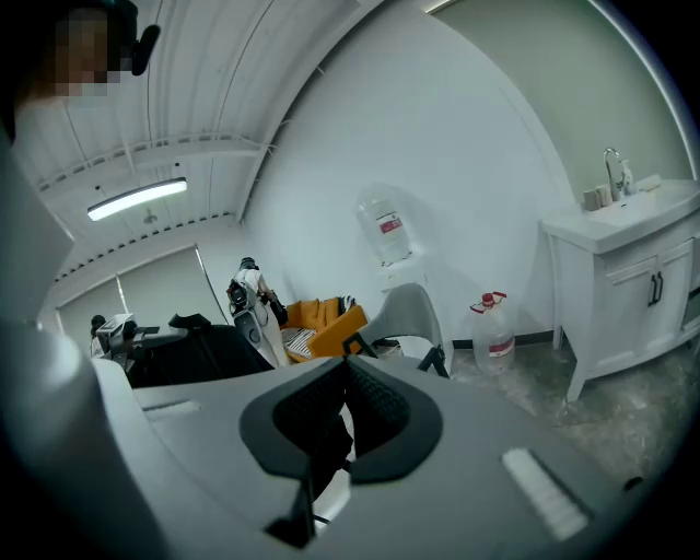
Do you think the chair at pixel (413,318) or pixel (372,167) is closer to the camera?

The chair at pixel (413,318)

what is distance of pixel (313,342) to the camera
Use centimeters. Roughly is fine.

135 centimeters

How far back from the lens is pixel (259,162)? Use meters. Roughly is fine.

1.94 meters

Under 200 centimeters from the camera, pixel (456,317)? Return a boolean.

True

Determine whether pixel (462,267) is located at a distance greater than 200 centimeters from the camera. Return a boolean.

False

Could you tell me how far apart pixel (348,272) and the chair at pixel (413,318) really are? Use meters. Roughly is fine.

1.01 meters

